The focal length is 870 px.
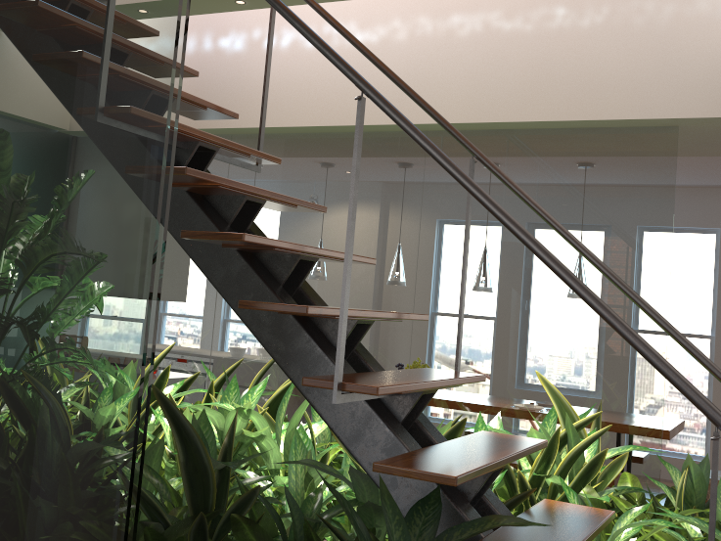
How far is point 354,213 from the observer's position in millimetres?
2004

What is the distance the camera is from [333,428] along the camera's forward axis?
2.28 m

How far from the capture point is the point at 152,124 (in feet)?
6.49

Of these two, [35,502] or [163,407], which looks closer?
[35,502]

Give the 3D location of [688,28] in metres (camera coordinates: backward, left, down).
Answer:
(-3.70, -1.41, -1.04)

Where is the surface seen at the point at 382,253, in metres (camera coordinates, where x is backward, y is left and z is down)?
(-4.44, -0.11, -0.09)

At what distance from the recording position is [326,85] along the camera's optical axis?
14.7 ft

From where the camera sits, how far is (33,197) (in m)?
2.13

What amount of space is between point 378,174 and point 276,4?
2378 millimetres

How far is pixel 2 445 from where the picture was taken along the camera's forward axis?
2.11 m

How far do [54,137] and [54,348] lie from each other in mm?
517

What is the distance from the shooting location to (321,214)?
15.1 feet

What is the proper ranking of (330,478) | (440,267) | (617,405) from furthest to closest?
1. (440,267)
2. (617,405)
3. (330,478)

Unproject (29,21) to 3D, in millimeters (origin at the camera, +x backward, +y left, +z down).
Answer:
(-2186, 848, -639)

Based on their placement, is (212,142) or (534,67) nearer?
(212,142)

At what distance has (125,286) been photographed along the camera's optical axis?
1979 millimetres

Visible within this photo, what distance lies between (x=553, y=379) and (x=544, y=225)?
71 centimetres

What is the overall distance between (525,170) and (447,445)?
84.4 inches

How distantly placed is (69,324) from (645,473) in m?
2.53

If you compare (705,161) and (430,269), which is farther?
(705,161)

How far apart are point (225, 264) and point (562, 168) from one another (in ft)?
6.96

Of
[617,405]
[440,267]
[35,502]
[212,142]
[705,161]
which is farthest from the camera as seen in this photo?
[705,161]

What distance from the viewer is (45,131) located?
2.13 m
